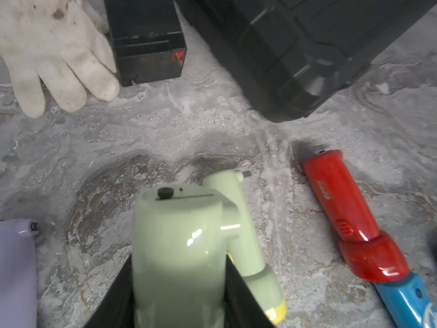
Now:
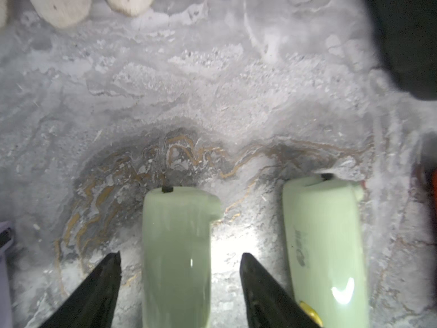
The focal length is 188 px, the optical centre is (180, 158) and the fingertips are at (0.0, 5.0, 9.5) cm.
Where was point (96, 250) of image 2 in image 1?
[90, 236]
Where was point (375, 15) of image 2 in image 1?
[241, 83]
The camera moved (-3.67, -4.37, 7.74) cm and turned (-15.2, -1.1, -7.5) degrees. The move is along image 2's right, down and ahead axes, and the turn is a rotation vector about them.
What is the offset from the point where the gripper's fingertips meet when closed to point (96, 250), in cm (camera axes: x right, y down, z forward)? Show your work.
Same point in image 1: (90, 236)
Lens distortion: small
With the camera's turn undone = (90, 236) rotated by (15.2, 1.1, 7.5) degrees = (94, 171)
Parallax in y = 171 - 250 = -79 px
Pixels from centre = 171 - 158 = 13 px
Depth = (focal length * move down - pixels from centre * move ahead) / parallax = (188 * (-4.37) - 13 * 7.74) / (-79) = (-821.56 - 100.62) / (-79) = -922.18 / (-79) = 11.7 cm
Right of the camera: about -5.2 cm
Down from the camera: about 5.4 cm
From the fingertips = (right, down, depth) - fingertips = (-5.2, 5.4, 11.7) - (0.0, 5.0, 9.5) = (-5.2, 0.4, 2.2) cm
Is that point where the fingertips would close? no
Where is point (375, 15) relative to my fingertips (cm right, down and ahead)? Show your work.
Same point in image 1: (241, 83)
Lens distortion: small
With the camera's turn undone = (241, 83) rotated by (15.2, 1.1, 7.5) degrees = (269, 27)
Parallax in x = 269 - 375 = -106 px
Pixels from centre = 269 - 180 = 89 px
Depth = (focal length * move right - pixels from centre * move ahead) / parallax = (188 * (-3.67) - 89 * 7.74) / (-106) = (-689.96 - 688.86) / (-106) = -1378.82 / (-106) = 13.0 cm
Right of the camera: about 13.6 cm
Down from the camera: about -9.3 cm
From the fingertips = (right, down, depth) - fingertips = (13.6, -9.3, 13.0) - (0.0, 5.0, 9.5) = (13.6, -14.3, 3.5) cm
Is that point where the fingertips would close? no
